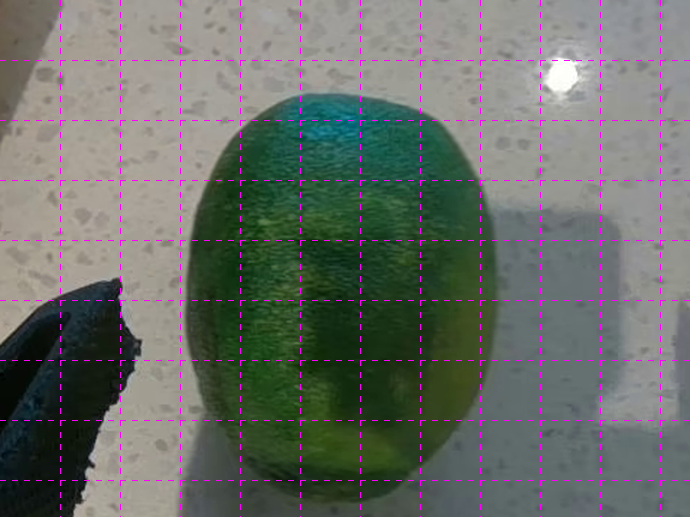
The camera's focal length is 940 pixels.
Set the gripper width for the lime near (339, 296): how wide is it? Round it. 0.06m
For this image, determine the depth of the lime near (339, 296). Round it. 0.17m
